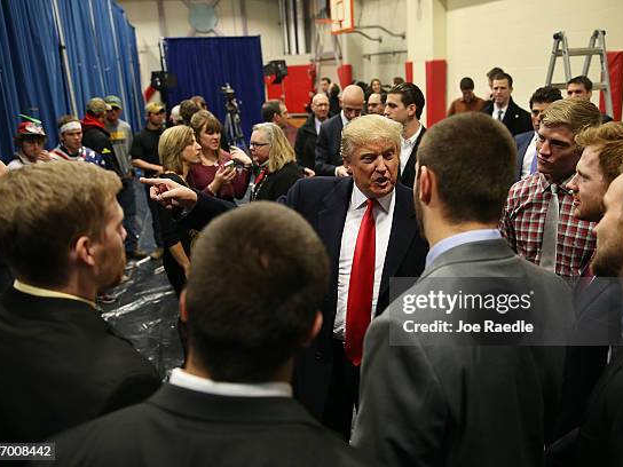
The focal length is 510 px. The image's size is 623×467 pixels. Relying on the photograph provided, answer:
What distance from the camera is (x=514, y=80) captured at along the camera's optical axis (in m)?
7.00

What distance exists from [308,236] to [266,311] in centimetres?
12

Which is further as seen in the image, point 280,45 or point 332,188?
point 280,45

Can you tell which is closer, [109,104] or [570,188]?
[570,188]

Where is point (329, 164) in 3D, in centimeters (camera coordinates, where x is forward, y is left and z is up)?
(415, -15, 57)

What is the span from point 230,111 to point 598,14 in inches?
211

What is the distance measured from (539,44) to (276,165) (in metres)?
5.04

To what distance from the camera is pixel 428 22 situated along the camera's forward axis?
8.31 metres

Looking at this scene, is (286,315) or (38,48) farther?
(38,48)

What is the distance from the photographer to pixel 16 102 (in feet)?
12.6

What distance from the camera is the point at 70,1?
5.88 metres

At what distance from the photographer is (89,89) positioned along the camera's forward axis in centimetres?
630

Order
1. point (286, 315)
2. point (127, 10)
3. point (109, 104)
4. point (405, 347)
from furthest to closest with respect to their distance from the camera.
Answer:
point (127, 10)
point (109, 104)
point (405, 347)
point (286, 315)

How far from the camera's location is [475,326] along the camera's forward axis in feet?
3.36

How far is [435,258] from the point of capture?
109 centimetres

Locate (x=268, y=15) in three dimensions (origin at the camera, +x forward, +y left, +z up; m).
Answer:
(16.56, 1.39, 7.12)

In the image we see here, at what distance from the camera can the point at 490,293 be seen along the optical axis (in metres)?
1.04

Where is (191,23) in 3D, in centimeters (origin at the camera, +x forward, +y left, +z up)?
(1585, 371, 653)

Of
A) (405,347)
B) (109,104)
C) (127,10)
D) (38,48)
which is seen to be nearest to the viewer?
(405,347)

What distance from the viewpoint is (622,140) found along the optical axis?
5.17ft

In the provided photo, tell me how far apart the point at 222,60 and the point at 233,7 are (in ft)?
12.7

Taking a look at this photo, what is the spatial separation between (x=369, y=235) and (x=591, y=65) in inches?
200

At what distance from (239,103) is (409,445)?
1282 centimetres
